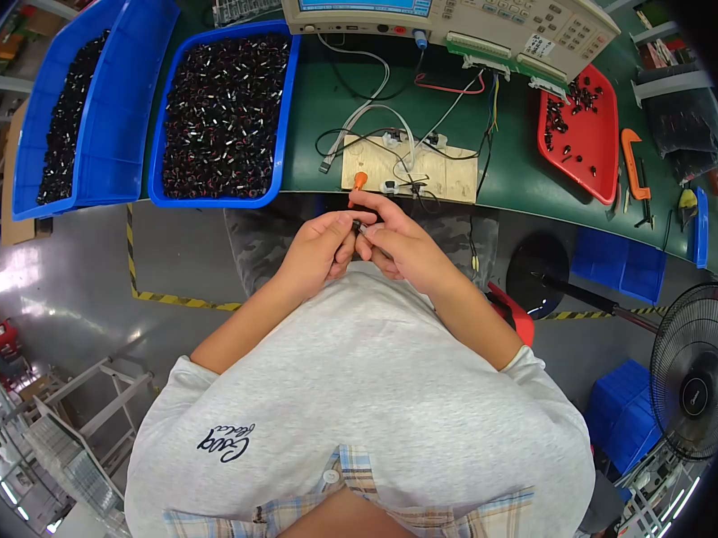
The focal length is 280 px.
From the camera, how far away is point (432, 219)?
521 millimetres

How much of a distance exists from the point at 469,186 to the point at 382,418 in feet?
1.092

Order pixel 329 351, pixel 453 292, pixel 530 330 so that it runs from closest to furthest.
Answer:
pixel 329 351
pixel 453 292
pixel 530 330

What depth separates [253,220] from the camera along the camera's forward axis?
573mm

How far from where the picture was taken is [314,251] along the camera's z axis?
1.101 feet

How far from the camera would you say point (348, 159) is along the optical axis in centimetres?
36.5

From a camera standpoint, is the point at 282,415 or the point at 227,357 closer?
the point at 282,415

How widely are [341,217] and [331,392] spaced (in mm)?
206

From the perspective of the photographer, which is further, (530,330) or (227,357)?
(530,330)

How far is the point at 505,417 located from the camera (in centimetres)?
17.6

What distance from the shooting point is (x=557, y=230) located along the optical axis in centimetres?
115.0

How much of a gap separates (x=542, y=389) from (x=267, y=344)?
0.329m

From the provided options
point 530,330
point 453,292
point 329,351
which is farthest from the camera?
point 530,330

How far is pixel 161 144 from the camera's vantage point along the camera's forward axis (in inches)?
12.95

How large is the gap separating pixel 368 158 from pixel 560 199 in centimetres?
36.4

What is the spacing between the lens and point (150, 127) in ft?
1.091

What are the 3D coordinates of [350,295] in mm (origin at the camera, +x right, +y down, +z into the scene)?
(-11, 35, 375)

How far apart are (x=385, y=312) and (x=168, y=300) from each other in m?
1.342

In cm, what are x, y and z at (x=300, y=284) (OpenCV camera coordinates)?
(-7.4, 2.0, 34.0)

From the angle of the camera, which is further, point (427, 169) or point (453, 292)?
point (427, 169)

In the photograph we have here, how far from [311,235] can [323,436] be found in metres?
0.235

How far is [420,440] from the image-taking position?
17.4 centimetres

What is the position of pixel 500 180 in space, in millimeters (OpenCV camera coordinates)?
(233, -144, 391)
